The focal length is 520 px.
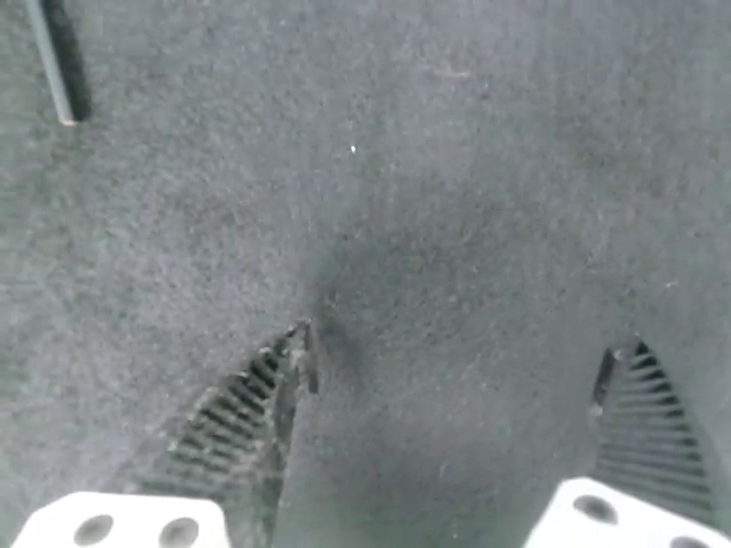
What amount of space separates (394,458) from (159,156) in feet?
0.330

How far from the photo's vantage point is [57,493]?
0.433ft

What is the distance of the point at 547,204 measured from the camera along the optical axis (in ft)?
0.447

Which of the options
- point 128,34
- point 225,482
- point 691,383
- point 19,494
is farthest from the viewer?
point 691,383

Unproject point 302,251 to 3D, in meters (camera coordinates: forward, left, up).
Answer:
(0.126, 0.014, 0.004)

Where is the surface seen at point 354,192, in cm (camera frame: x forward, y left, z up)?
(12.4, 0.1, 1.8)

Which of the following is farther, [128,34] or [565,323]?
[565,323]

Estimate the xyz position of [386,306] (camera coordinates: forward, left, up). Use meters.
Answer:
(0.134, -0.007, -0.010)

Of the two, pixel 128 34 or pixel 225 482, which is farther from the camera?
pixel 128 34

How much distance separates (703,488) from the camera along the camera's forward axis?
0.075 metres

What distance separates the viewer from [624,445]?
0.084 metres

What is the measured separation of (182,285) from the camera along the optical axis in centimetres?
12.4

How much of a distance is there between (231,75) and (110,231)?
4.4 cm

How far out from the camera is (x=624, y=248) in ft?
0.470

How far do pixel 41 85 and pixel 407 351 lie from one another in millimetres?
104

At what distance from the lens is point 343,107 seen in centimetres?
11.8

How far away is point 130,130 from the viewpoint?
11.3 cm

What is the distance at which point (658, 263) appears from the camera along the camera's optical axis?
146 millimetres

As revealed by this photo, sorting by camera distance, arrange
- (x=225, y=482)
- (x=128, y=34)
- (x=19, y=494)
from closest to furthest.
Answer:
(x=225, y=482) < (x=128, y=34) < (x=19, y=494)

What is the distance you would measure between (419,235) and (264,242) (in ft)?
0.126

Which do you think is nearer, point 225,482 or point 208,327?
point 225,482

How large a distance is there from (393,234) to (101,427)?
0.286 ft

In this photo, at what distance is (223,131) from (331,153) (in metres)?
0.025
